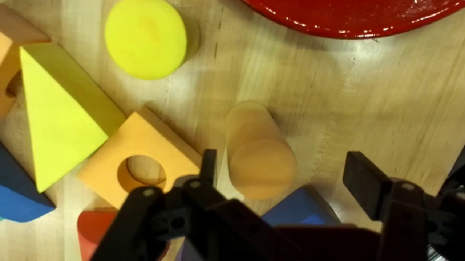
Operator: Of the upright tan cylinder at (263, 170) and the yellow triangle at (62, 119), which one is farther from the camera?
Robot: yellow triangle
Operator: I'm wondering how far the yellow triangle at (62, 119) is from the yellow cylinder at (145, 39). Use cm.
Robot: 9.3
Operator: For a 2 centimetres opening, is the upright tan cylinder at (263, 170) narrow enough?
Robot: Nope
